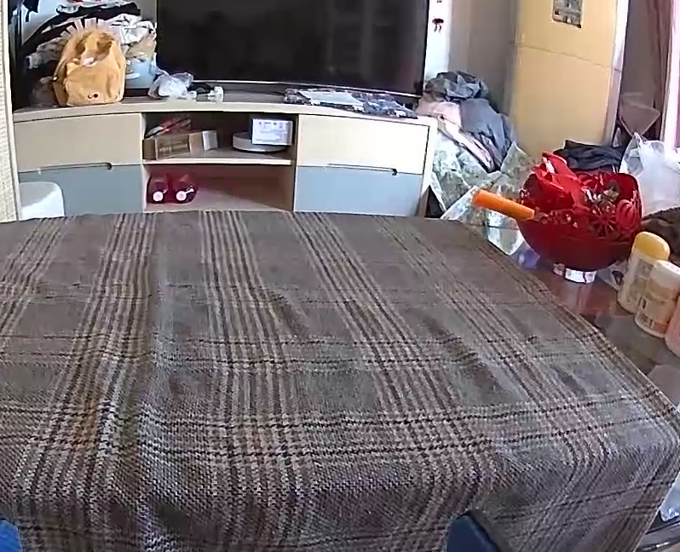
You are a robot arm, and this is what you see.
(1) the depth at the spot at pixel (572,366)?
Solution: 46.5 centimetres
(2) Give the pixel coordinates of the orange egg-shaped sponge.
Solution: not in this picture
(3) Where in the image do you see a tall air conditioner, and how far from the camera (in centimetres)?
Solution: (566,9), 180.3 centimetres
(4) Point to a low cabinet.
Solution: (221,158)
